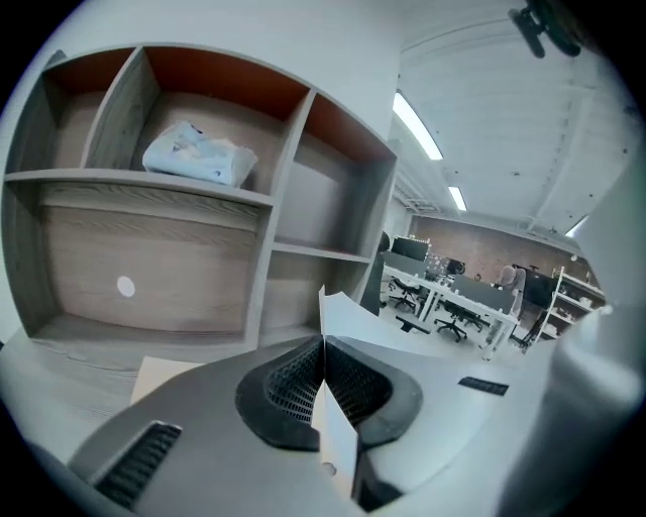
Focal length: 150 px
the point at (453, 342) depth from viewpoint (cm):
177.2
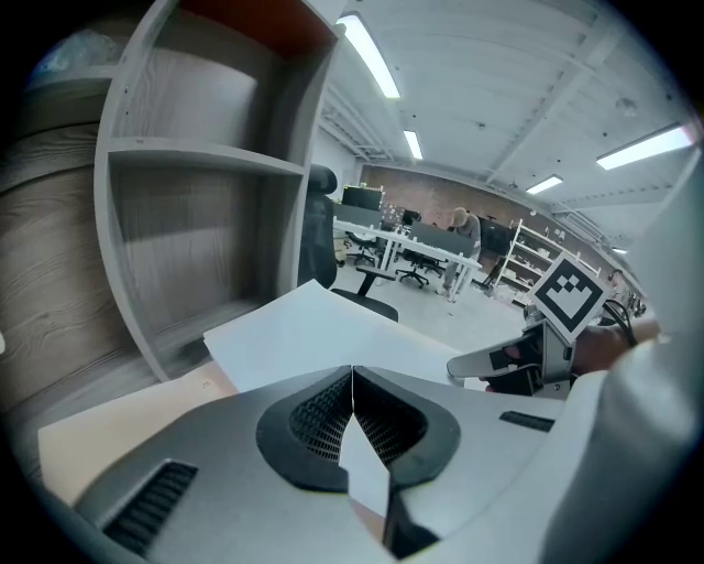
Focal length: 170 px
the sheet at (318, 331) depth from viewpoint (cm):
24.5
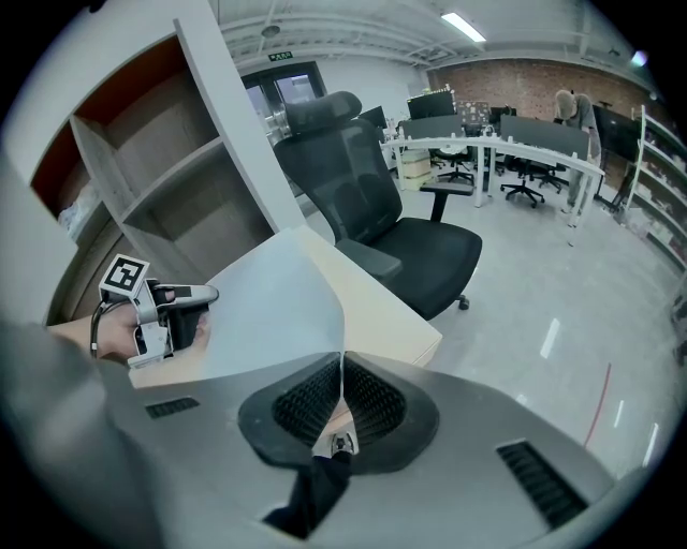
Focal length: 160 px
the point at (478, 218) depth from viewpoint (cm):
138.2
